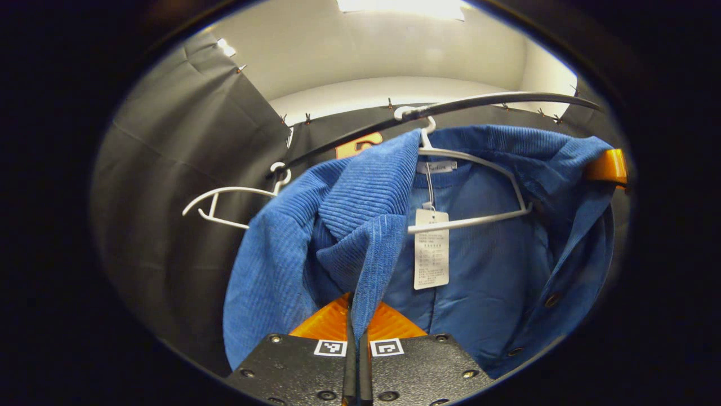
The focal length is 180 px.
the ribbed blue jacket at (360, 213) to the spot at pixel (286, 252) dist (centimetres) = 5.9
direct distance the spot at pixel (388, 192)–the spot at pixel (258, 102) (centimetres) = 103.2
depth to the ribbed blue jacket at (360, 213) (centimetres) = 12.1
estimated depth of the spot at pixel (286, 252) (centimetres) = 11.2
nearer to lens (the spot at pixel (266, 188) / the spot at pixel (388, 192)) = spot at pixel (388, 192)
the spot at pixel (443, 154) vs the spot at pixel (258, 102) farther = spot at pixel (258, 102)
